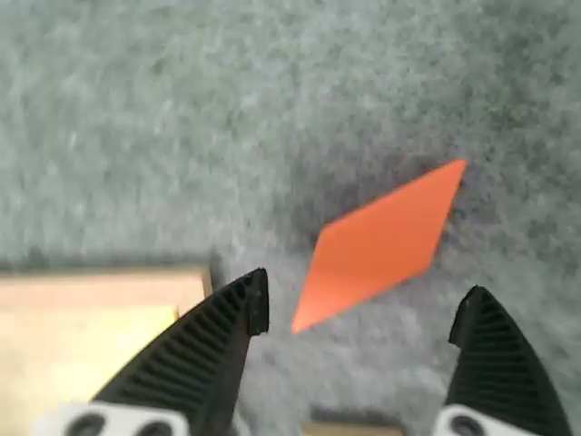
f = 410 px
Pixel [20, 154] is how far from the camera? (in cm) 15.4 cm.
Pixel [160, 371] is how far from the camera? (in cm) 8.6 cm.
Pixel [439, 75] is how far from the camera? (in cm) 13.2 cm.
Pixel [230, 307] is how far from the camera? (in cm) 10.9 cm.
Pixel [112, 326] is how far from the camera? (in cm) 15.5 cm.
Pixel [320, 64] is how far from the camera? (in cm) 13.7 cm.
